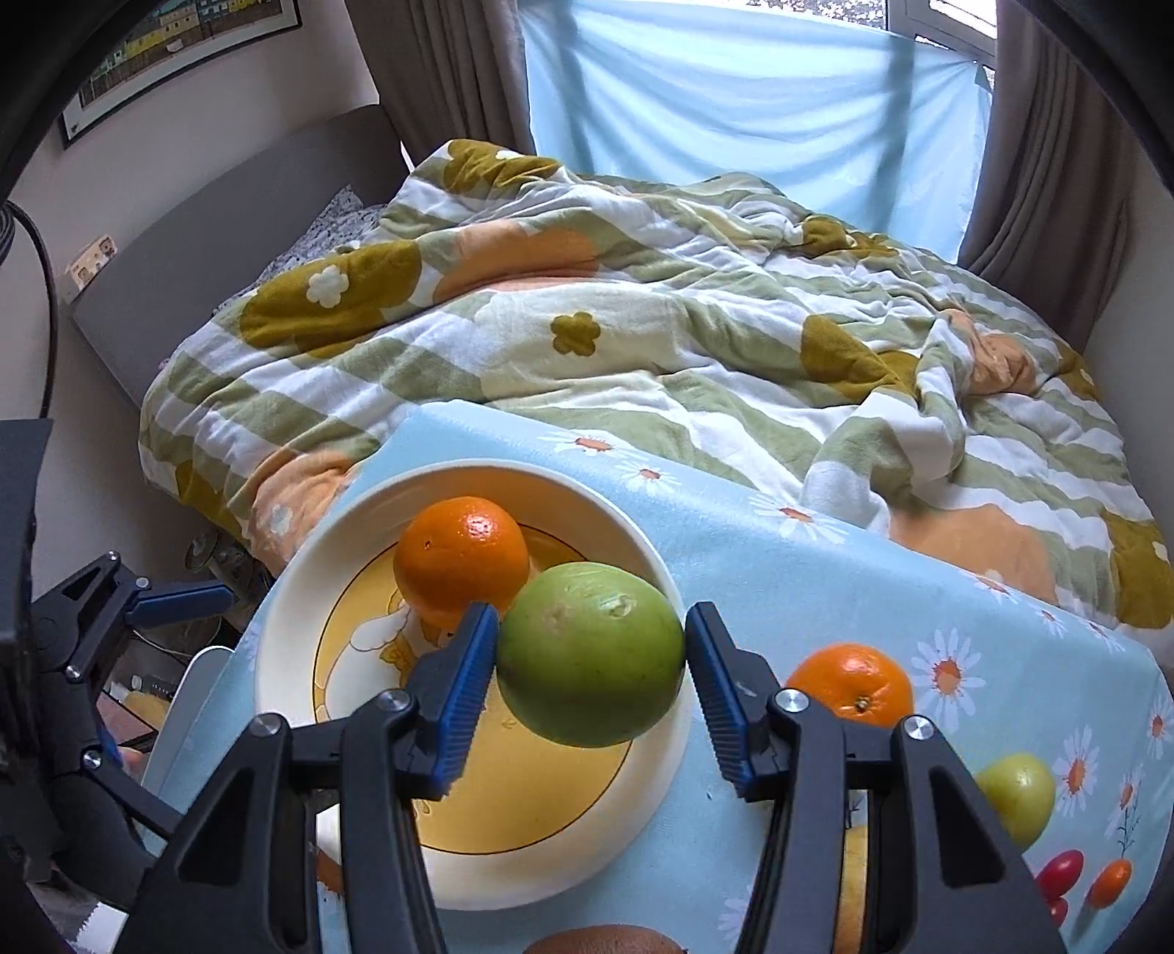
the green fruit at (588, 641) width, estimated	5 cm
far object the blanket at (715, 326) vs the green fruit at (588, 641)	the blanket
